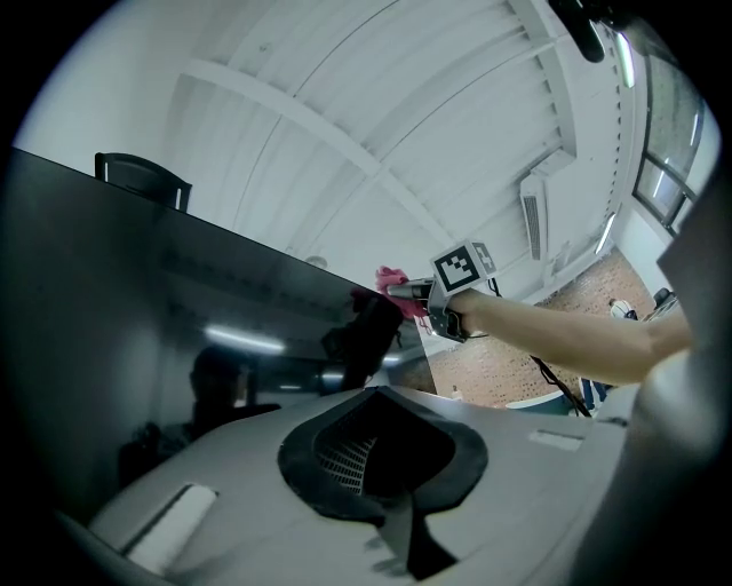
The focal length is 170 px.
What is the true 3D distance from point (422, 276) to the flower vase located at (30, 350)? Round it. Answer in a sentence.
This image doesn't seem to have a flower vase in it.

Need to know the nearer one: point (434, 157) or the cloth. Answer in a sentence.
The cloth is closer to the camera.

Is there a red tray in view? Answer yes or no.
no

